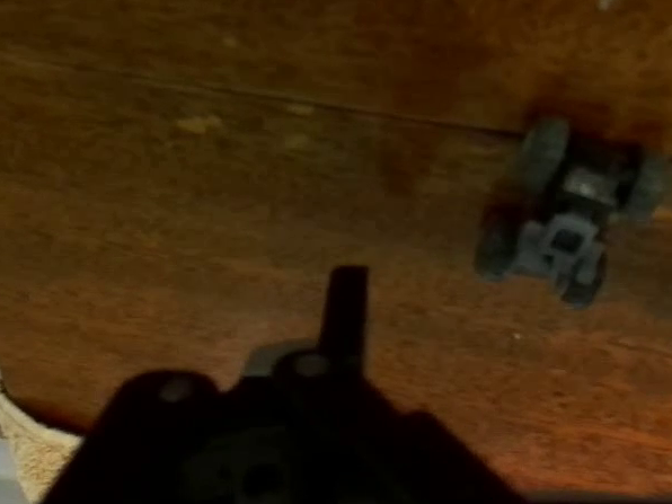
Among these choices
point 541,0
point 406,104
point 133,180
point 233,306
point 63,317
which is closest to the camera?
point 541,0

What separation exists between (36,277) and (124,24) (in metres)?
0.086

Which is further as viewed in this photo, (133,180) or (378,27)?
(133,180)

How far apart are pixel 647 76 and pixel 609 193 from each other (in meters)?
0.021

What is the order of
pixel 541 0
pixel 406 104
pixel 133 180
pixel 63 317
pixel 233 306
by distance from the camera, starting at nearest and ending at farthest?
pixel 541 0, pixel 406 104, pixel 133 180, pixel 233 306, pixel 63 317

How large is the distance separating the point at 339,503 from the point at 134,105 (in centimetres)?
10.2

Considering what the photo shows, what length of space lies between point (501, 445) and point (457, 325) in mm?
47

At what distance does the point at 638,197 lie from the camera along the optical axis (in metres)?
0.145

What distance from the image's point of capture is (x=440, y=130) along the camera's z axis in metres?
0.158

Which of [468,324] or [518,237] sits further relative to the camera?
[468,324]

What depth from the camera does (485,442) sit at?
221mm

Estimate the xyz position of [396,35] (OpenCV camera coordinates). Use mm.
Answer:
(11, -39, 147)

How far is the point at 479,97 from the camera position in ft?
0.497

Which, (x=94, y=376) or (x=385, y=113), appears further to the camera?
(x=94, y=376)

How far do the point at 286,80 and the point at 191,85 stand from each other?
2.0cm

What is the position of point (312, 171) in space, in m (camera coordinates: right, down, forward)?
(-0.005, -0.017, 0.173)

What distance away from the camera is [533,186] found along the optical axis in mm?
154

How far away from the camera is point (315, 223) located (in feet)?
0.601

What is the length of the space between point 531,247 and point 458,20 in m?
0.044

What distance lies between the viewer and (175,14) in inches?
6.11

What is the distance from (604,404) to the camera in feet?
0.655

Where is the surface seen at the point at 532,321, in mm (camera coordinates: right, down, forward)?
(45, 16, 187)

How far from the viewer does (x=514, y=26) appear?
0.140m
